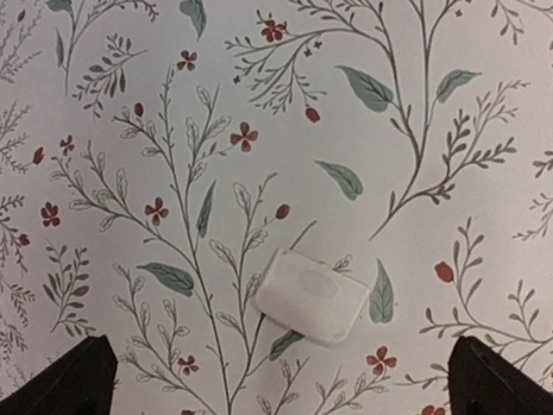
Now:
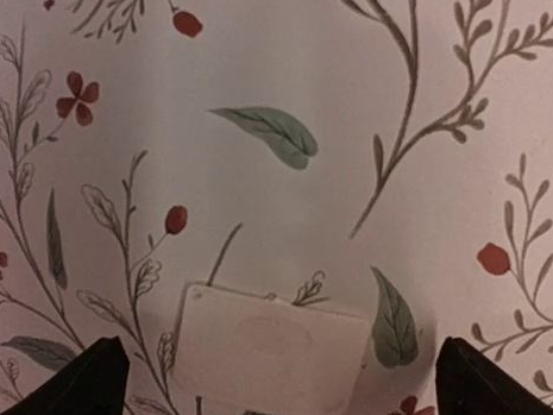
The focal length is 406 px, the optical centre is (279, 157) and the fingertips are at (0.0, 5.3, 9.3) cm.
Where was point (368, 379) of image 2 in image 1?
[360, 326]
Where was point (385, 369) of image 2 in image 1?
[372, 323]
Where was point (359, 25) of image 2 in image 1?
[396, 135]
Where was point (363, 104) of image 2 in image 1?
[389, 174]
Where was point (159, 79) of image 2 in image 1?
[292, 139]
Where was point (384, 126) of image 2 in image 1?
[398, 187]
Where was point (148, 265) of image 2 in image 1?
[259, 233]
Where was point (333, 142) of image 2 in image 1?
[371, 190]
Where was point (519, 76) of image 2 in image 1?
[475, 176]
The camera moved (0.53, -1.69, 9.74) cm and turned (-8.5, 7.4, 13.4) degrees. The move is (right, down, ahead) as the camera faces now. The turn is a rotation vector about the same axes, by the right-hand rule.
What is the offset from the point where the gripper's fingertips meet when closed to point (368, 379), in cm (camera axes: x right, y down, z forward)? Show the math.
Match in image 1: (360, 326)
Lens distortion: too large to triangulate
Estimated depth ≈ 10.2 cm
Right of the camera ≈ 2.5 cm
Down from the camera ≈ 6.3 cm
Offset = (right, down, depth) - fingertips = (2.5, 6.3, 10.2) - (0.0, 5.3, 9.3) = (2.5, 1.0, 0.9) cm
Between the fingers? maybe
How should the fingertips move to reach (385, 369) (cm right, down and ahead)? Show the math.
Match in image 1: (372, 323)
Lens distortion: too large to triangulate
Estimated depth ≈ 10.1 cm
Right of the camera ≈ 3.0 cm
Down from the camera ≈ 6.0 cm
Offset = (right, down, depth) - fingertips = (3.0, 6.0, 10.1) - (0.0, 5.3, 9.3) = (3.0, 0.7, 0.8) cm
Between the fingers? maybe
